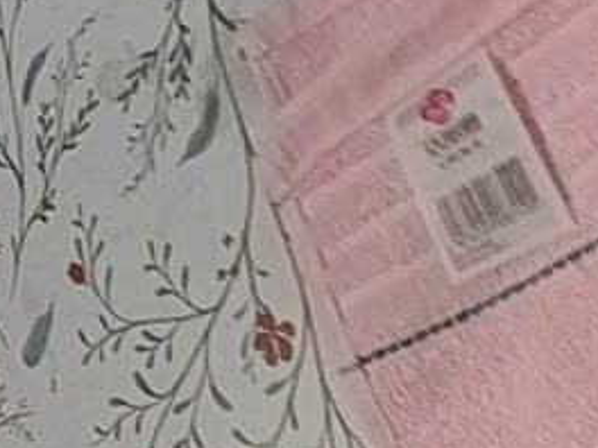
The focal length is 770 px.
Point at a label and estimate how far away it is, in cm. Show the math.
Pixel: (485, 186)
Edges: (430, 85), (516, 257)
Size in the image = sqrt((516 - 430)^2 + (257 - 85)^2) = 192 px
Real size ≈ 4.6 cm
Distance from the camera = focal length * real size / size in the image = 770 * 4.6 / 192 = 18.4 cm
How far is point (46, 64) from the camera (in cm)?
29.4
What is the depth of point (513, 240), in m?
0.168
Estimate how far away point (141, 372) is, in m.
0.238
